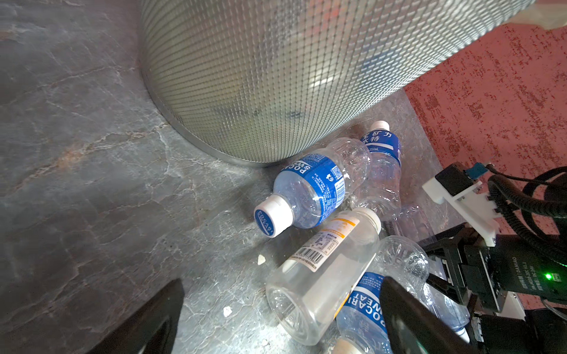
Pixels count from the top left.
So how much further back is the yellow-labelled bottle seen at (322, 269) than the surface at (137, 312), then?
9.4 cm

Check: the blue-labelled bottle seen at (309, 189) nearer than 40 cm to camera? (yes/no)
yes

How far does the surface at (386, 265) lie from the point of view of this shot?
22.3 cm

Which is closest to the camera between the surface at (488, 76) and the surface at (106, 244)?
the surface at (106, 244)

